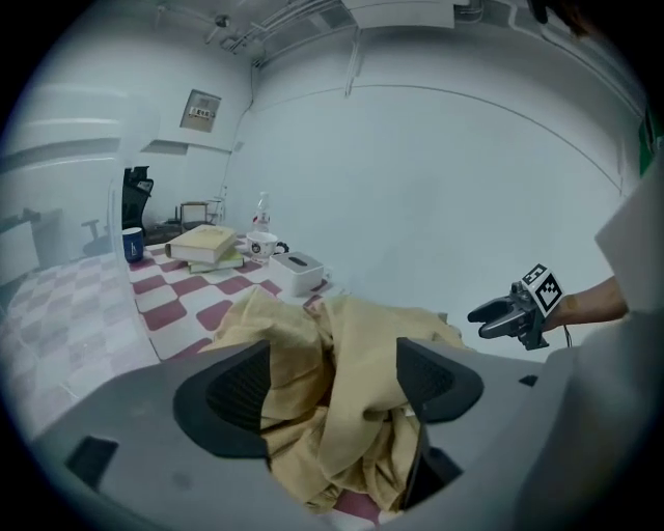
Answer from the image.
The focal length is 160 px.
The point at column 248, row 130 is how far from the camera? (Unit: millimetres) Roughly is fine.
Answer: 1688
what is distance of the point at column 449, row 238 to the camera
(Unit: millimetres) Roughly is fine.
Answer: 937
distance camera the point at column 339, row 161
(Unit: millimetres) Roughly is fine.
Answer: 1212
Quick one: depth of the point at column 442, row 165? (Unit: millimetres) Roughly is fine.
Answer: 853
